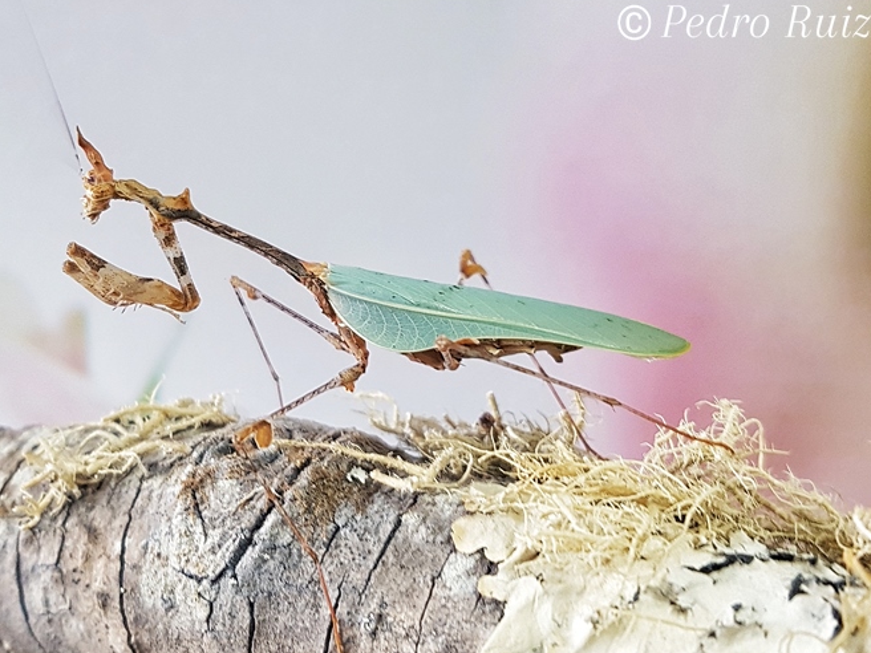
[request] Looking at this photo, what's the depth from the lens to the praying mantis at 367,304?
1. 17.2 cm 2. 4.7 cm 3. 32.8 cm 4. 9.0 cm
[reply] 4
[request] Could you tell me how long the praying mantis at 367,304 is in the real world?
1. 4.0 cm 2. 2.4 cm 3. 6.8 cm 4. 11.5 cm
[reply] 3
